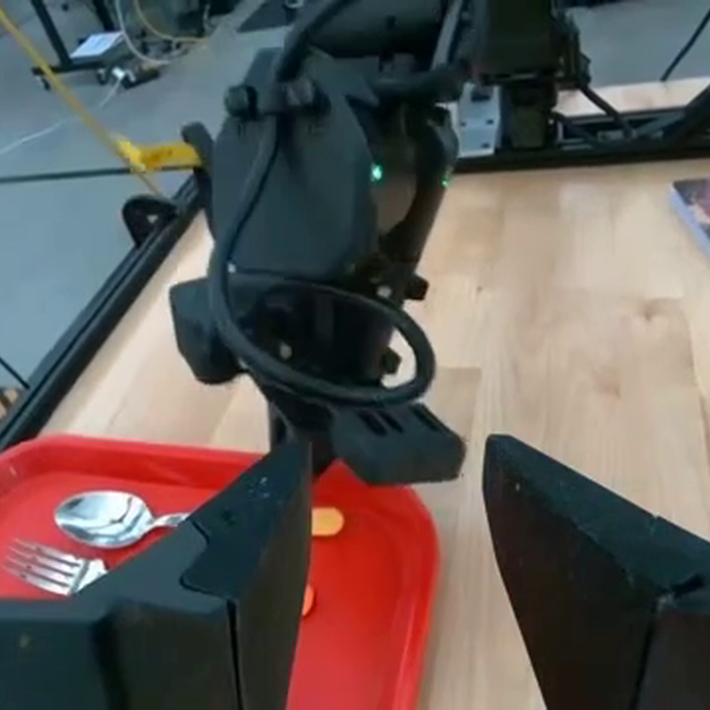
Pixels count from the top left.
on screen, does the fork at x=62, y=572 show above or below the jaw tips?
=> Below.
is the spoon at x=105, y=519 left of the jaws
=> Yep.
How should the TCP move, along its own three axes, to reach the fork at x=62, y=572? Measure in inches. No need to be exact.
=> 8 inches to the left, 9 inches down, 10 inches forward.
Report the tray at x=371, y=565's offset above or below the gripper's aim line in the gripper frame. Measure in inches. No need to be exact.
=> 7 inches down.
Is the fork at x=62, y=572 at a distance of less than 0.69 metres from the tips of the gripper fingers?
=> Yep.
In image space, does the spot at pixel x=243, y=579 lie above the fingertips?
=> Nope.
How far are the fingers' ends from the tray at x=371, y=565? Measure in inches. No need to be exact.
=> About 12 inches.
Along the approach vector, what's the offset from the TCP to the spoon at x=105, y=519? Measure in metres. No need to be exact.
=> About 0.27 metres.
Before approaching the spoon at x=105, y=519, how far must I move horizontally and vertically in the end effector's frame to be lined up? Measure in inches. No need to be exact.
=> 7 inches to the left, 8 inches down.
